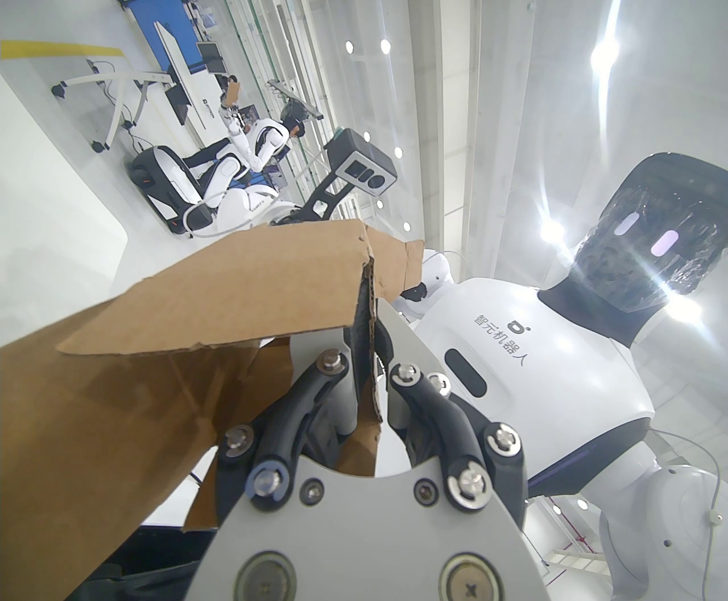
distance camera point (x=174, y=69)
around 1616 mm
Find the real distance, not the image one, between point (x=649, y=508) and point (x=174, y=69).
around 2674 mm
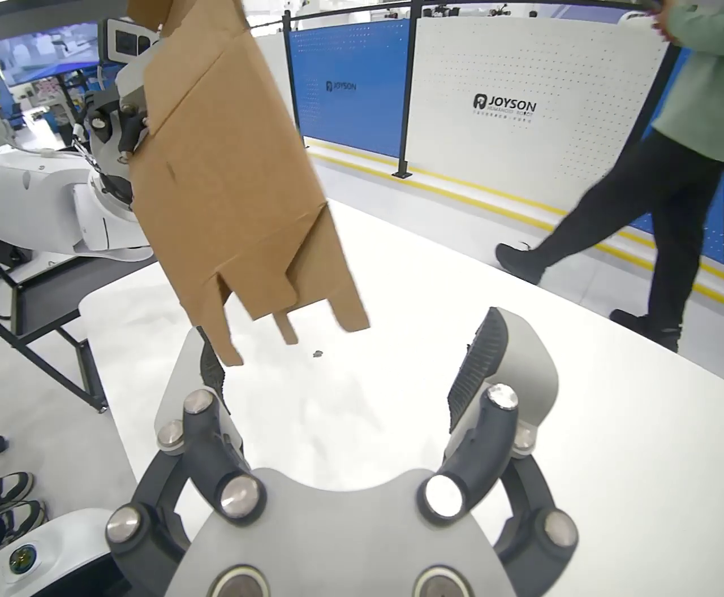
distance camera point (x=622, y=354)
around 367 mm
Find the real distance, not the image one, between point (x=622, y=354) and point (x=552, y=86).
around 1747 mm
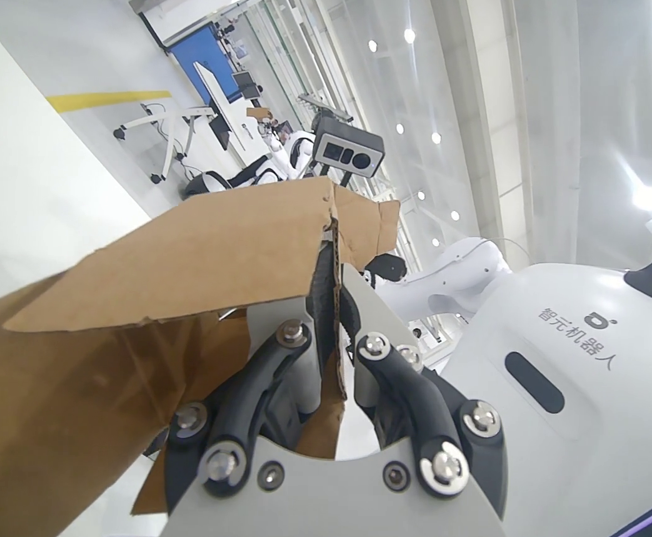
distance camera point (x=185, y=310)
around 78 mm
Find the real distance, not the image one, between point (x=355, y=470) and point (x=541, y=356).
around 294 mm
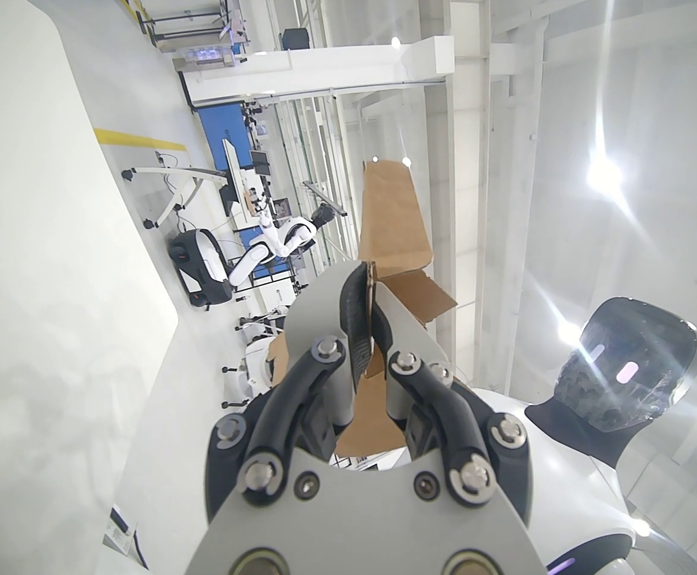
distance camera point (x=125, y=368)
around 435 mm
Find the real distance, not the image one, between point (x=345, y=334) and point (x=185, y=249).
around 3070 mm
